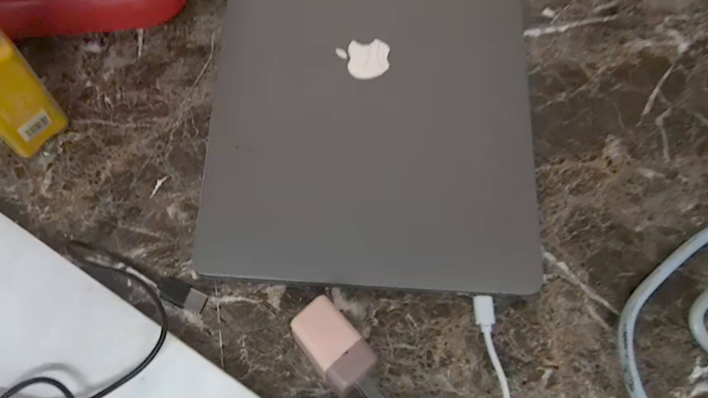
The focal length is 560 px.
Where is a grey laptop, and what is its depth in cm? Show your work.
Location: (368, 169)
Edges: (216, 82), (527, 91)
Apparent size = sqrt((527 - 216)^2 + (91 - 82)^2) = 311 px
Actual size ≈ 21.0 cm
Distance from the camera = focal length * actual size / apparent size = 560 * 21.0 / 311 = 37.8 cm
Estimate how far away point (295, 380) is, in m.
0.334
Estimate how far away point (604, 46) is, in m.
0.388
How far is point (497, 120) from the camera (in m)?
0.363
